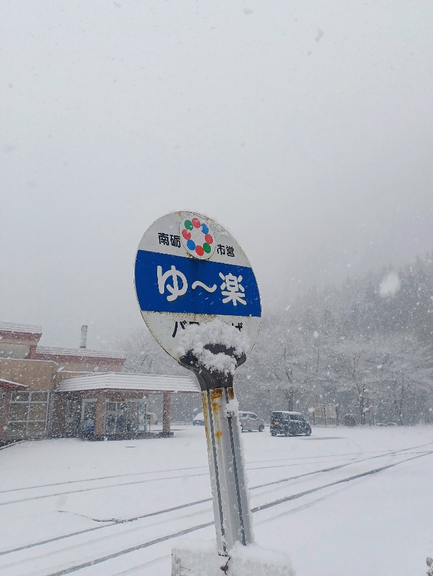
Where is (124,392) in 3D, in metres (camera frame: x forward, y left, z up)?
(25.45, 5.56, -6.38)

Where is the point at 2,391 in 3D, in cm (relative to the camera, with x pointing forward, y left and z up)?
(2236, 1134, -551)

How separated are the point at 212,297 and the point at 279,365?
44.7m

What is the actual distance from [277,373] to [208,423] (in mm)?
45038

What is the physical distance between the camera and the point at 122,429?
2624 centimetres

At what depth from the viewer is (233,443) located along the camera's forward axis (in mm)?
2190

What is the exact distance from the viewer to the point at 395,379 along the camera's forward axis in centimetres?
4363

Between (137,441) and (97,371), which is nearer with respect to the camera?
(137,441)

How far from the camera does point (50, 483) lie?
33.8 ft

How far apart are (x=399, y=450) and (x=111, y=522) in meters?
13.9

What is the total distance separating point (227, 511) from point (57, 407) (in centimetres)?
2650

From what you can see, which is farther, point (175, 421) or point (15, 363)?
point (175, 421)

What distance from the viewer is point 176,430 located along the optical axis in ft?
107

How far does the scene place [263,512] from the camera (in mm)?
7073

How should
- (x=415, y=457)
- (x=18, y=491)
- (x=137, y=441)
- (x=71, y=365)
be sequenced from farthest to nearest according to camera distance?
(x=71, y=365) > (x=137, y=441) > (x=415, y=457) > (x=18, y=491)

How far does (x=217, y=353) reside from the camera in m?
2.28

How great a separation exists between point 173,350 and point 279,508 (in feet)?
21.0

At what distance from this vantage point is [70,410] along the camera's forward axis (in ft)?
87.0

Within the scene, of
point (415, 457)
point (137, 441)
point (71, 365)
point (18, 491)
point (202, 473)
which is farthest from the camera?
point (71, 365)

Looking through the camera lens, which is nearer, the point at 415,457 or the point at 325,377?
the point at 415,457

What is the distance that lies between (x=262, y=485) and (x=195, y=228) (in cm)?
851

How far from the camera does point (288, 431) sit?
25725 mm

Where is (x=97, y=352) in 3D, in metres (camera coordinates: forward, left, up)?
(34.18, 9.68, -5.29)
